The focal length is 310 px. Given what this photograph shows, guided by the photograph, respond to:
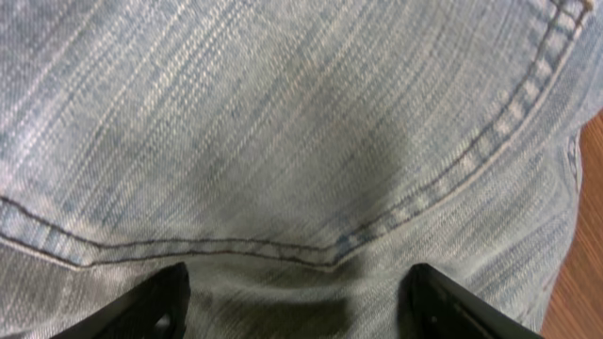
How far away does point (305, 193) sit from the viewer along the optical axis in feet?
0.320

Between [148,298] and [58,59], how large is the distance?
0.066 meters

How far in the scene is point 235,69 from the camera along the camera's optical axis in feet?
0.290

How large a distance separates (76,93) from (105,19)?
2.1 centimetres

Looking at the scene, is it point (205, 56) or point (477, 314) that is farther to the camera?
point (205, 56)

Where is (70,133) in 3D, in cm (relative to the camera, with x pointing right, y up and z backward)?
(-6.3, 1.0, -8.2)

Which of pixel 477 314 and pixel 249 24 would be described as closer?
pixel 477 314

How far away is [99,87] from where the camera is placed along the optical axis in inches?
3.20

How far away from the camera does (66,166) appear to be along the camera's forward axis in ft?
0.271

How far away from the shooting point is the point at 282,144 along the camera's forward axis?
0.308 ft

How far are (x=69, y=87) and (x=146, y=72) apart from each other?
2.0 centimetres

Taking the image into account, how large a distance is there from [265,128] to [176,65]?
0.030 metres

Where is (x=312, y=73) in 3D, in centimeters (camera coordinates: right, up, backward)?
(0.3, 2.9, -9.2)

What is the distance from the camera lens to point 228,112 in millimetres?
90

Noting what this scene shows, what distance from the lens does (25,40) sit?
0.077 metres

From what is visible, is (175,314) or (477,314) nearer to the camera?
(477,314)

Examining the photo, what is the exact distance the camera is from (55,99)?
8.0cm

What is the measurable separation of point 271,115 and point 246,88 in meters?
0.011

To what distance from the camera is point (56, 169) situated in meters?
0.082

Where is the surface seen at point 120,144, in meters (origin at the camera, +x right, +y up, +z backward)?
(-0.050, 0.007, -0.084)
